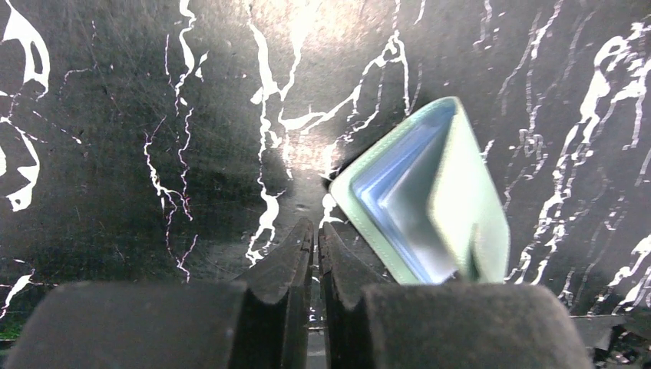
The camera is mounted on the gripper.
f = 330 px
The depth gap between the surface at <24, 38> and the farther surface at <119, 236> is 3.6 cm.
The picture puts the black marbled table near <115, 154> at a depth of 14.2 cm.
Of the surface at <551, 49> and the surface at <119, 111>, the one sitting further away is the surface at <551, 49>.
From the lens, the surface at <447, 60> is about 17.2 cm away.
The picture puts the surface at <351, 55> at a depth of 15.7 cm.
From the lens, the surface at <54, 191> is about 14.1 cm away.
